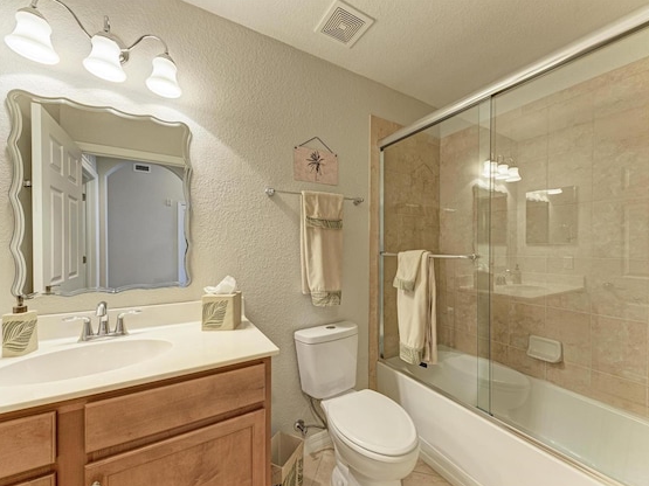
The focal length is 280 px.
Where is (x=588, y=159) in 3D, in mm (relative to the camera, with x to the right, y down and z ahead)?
(1447, -456, 1486)

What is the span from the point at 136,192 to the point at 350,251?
119 centimetres

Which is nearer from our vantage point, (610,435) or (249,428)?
(249,428)

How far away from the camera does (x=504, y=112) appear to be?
5.11 ft

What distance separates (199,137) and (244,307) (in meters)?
0.88

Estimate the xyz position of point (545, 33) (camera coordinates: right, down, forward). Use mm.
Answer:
(1181, -1119, 1460)

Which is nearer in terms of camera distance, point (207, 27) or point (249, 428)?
point (249, 428)

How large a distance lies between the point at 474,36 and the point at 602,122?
2.68ft

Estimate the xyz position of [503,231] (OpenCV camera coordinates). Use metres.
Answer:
(1.13, -0.07, 1.71)

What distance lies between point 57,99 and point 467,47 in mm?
1999

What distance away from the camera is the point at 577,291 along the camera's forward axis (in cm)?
152

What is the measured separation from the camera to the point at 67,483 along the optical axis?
2.31 ft

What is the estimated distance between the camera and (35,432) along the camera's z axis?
0.67 m

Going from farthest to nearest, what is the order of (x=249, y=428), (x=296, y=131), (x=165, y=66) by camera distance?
(x=296, y=131), (x=165, y=66), (x=249, y=428)

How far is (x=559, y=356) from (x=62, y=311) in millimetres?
2461

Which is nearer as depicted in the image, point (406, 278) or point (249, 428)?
point (249, 428)

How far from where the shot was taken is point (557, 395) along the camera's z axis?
1531 millimetres

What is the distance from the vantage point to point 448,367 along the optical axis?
5.75 feet

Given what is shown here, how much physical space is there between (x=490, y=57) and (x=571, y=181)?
87 centimetres

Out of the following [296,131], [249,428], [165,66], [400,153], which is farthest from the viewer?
[400,153]

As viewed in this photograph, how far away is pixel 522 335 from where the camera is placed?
1.71 metres

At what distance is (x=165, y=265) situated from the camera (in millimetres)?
1285

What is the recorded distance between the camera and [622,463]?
113cm
